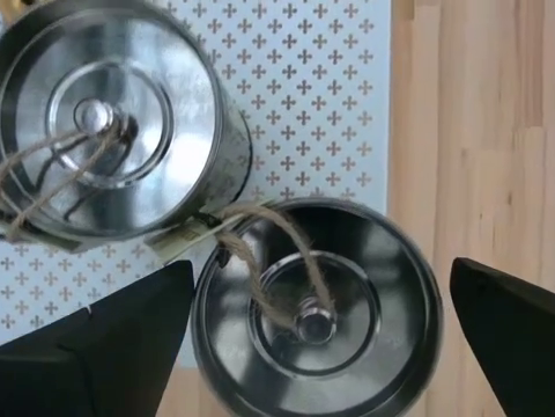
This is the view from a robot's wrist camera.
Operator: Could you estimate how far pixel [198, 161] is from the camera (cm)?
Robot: around 11.5 cm
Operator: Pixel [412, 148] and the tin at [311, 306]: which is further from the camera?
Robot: pixel [412, 148]
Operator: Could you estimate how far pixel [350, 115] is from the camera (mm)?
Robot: around 199 mm
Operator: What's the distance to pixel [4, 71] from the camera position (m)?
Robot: around 0.115 m
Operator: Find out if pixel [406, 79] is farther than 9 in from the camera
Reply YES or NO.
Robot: YES
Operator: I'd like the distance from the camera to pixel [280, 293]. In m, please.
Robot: around 0.110 m
